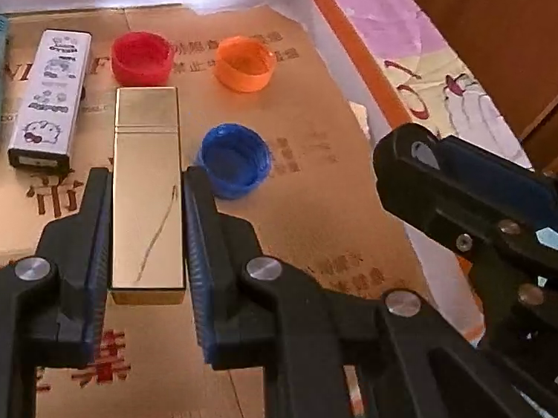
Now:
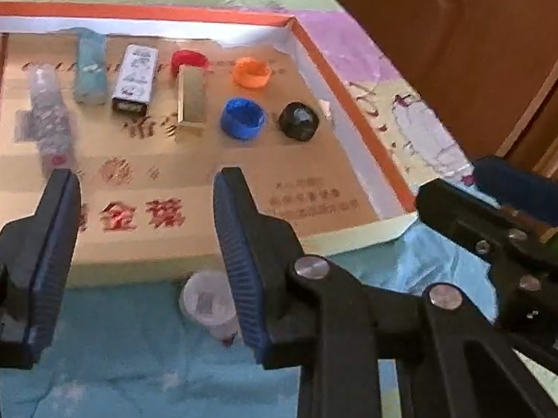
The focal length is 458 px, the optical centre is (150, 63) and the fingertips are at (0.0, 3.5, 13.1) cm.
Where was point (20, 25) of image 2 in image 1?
out of view
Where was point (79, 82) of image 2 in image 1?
out of view
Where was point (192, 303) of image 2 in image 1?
out of view
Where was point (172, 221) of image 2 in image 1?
[110, 373]
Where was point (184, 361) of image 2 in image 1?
out of view
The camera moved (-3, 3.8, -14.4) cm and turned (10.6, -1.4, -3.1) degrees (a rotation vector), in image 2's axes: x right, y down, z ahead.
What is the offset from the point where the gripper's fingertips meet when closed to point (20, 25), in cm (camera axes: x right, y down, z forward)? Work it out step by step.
Same point in image 1: out of view, so can't triangulate
Depth by eye ≈ 36.9 cm
Right of the camera ≈ -10.8 cm
Down from the camera ≈ -3.1 cm
From the fingertips = (right, down, depth) − fingertips = (-10.8, -3.1, 36.9) − (0.0, 3.5, 13.1) = (-10.8, -6.6, 23.8) cm
Between the fingers? no
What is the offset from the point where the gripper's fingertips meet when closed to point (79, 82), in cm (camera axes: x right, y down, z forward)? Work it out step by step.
Same point in image 1: out of view, so can't triangulate
Depth by eye ≈ 31.7 cm
Right of the camera = (x − centre x) × depth / focal length = (79 − 150) × 31.7 / 458 = -4.9 cm
Down from the camera = (y − centre y) × depth / focal length = (82 − 63) × 31.7 / 458 = 1.3 cm
From the fingertips = (right, down, depth) − fingertips = (-4.9, 1.3, 31.7) − (0.0, 3.5, 13.1) = (-4.9, -2.2, 18.6) cm
Between the fingers? no
